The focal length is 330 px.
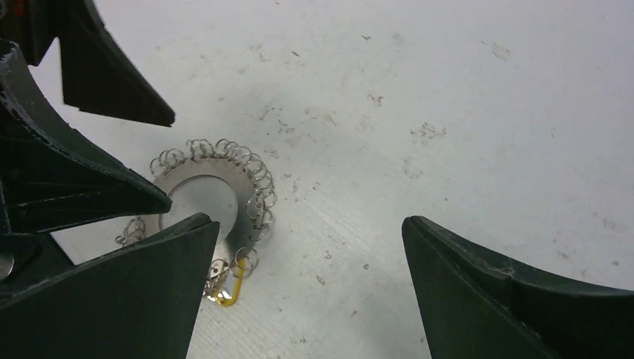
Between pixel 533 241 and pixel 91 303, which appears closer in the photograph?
pixel 91 303

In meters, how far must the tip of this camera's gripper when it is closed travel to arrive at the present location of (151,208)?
0.112

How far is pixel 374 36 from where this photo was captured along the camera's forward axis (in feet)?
1.347

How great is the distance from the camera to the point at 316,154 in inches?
14.01

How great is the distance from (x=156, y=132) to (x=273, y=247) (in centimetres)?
20.6

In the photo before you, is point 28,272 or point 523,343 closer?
point 523,343

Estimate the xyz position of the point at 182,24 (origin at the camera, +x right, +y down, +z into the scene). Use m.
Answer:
(-0.187, -0.218, 0.455)

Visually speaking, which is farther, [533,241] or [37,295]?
[533,241]

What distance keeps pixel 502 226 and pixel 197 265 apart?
288 mm

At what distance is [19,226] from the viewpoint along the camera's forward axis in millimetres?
166

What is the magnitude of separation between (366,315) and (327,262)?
0.195 feet

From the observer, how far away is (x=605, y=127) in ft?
1.095

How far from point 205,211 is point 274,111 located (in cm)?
13.8

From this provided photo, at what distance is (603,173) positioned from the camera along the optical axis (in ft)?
1.037

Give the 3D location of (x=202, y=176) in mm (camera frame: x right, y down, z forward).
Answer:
(-125, -3, 360)

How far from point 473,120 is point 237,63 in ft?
0.958

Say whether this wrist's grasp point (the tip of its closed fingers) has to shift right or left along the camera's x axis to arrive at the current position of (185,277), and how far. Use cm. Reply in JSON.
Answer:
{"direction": "left", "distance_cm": 4.2}

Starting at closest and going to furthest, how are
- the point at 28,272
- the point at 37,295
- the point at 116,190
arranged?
the point at 37,295 → the point at 116,190 → the point at 28,272

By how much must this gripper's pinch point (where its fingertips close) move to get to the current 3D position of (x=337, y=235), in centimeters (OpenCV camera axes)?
(2.5, 3.7, 17.1)

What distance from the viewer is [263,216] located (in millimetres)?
334

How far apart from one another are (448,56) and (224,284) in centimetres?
35.8

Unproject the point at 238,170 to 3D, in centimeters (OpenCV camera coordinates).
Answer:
(-8.3, -0.9, 35.7)

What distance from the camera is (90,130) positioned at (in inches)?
15.75

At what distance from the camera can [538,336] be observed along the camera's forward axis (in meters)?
0.061

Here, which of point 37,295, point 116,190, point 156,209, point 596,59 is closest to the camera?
point 37,295

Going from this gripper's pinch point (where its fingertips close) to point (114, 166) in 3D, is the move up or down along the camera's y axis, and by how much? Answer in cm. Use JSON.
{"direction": "up", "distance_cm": 2.5}

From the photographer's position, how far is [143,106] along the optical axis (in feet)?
0.832
